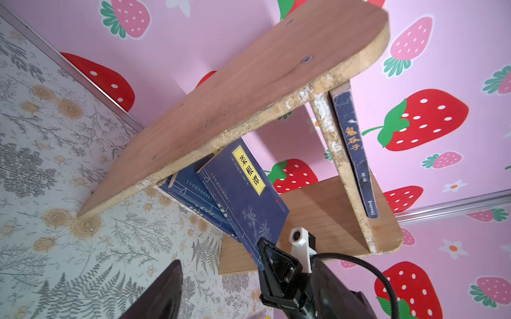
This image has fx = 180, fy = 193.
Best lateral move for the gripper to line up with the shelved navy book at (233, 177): left.
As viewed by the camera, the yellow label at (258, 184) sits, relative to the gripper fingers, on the right.
